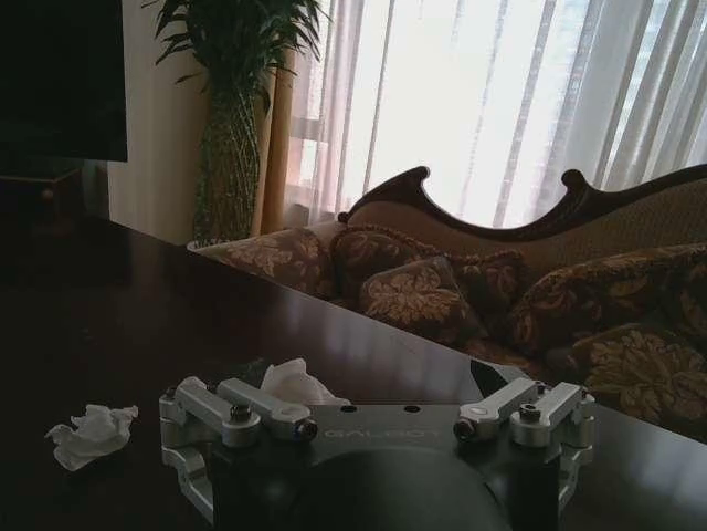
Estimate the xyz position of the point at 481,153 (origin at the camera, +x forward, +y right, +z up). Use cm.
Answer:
(208.2, 63.5, 55.8)

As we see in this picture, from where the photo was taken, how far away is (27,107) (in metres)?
1.93

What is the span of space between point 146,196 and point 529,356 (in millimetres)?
2270

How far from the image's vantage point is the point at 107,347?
0.39 m

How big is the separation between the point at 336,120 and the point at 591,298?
5.737 feet

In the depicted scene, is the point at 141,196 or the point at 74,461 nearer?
the point at 74,461

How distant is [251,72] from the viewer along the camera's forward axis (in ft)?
6.18

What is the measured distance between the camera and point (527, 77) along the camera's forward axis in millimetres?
1911

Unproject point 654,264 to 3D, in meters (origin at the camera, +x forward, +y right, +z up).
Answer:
(1.135, 0.808, 0.010)

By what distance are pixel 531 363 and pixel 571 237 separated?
48.3cm

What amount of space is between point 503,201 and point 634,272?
973 millimetres

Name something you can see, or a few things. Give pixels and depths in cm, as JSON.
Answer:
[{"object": "smaller scrap", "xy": [94, 433], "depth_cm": 25.7}, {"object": "wad", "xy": [293, 382], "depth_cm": 28.6}]

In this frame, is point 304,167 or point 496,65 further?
point 304,167

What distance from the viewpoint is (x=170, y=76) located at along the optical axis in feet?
8.01

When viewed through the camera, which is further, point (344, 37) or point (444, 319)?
point (344, 37)

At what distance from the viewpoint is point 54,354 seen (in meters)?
0.36

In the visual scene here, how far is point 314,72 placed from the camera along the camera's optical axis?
2488 millimetres

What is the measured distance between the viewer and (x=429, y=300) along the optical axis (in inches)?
50.56
